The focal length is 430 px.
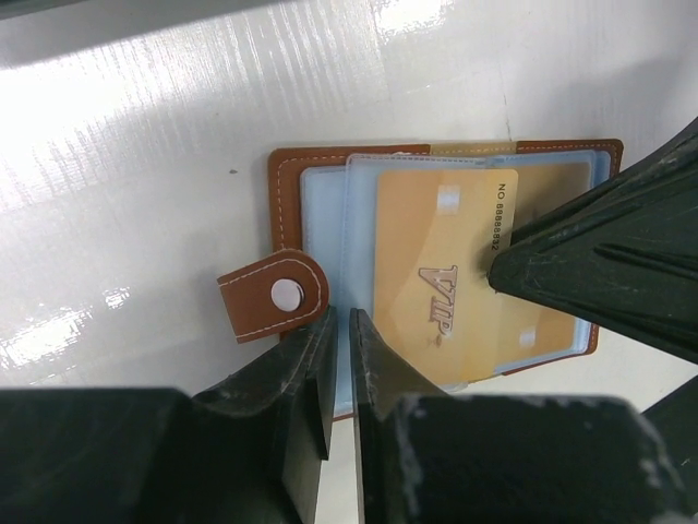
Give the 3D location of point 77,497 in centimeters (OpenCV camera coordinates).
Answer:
(-1.9, 1.6, 3.0)

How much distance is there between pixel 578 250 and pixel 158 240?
13.2 centimetres

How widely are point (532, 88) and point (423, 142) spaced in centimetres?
5.3

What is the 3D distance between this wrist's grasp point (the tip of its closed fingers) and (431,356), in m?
0.043

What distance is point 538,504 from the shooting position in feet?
0.096

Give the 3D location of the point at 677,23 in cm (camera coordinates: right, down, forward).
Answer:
(14.4, -10.8, 18.8)

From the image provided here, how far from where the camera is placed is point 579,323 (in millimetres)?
200

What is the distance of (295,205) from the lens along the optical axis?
0.136m

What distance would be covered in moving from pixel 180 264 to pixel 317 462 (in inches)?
2.79

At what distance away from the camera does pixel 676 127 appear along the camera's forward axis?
0.205 m

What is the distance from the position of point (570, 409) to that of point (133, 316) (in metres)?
0.128

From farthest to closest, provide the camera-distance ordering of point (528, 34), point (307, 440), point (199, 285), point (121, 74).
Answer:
point (528, 34)
point (199, 285)
point (121, 74)
point (307, 440)

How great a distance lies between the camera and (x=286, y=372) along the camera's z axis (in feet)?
0.282

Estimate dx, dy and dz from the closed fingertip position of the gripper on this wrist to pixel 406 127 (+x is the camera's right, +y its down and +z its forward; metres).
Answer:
(0.023, -0.065, 0.000)

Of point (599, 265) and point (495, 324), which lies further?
point (495, 324)

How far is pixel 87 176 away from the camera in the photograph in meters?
0.116

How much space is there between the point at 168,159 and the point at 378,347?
8.1 centimetres

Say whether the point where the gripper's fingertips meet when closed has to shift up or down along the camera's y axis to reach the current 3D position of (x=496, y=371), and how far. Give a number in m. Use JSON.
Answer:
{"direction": "down", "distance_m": 0.030}

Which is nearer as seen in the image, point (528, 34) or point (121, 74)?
point (121, 74)

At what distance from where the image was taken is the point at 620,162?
19.0cm

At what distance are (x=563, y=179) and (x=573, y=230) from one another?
5.0 centimetres

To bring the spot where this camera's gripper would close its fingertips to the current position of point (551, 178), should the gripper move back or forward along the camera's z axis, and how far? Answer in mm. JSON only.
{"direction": "forward", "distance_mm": 24}

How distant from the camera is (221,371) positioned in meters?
0.145

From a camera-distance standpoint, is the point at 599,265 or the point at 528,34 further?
the point at 528,34

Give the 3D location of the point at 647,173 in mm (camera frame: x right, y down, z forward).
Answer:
(89, -28, 128)

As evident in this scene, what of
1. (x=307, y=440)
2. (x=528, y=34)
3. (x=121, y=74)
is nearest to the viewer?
(x=307, y=440)

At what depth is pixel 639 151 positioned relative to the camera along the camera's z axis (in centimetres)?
19.9
